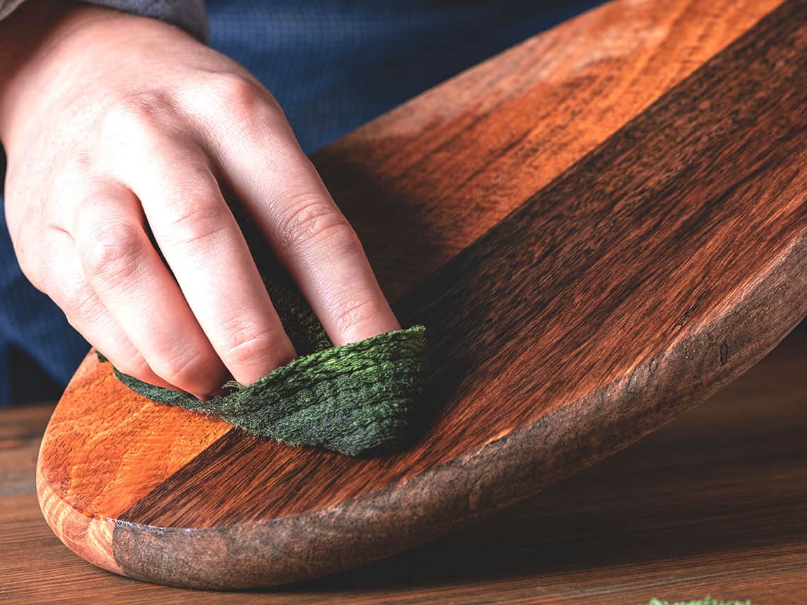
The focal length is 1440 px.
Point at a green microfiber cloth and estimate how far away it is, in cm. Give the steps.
Pixel: (320, 382)
Edge pixels: (97, 355), (422, 393)
Span in the image = sqrt((422 - 97)^2 + (393 - 355)^2) = 327 px
True span ≈ 10.5 cm
Depth = focal length * true span / span in the image = 1440 * 10.5 / 327 = 46.2 cm
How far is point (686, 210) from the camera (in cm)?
52.4
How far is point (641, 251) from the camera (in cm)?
51.0
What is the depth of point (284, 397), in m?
0.465
